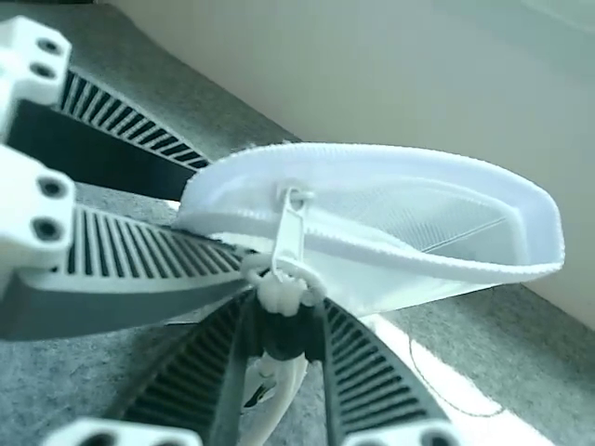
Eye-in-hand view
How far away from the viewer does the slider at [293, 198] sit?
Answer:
~116 mm
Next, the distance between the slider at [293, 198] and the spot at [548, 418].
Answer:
~329 mm
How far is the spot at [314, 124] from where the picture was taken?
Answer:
~535 mm
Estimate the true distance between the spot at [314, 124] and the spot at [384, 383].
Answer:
~474 mm
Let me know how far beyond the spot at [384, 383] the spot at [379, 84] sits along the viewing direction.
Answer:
~381 mm
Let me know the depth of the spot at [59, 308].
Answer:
~79 mm
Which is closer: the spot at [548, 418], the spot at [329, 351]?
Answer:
the spot at [329, 351]
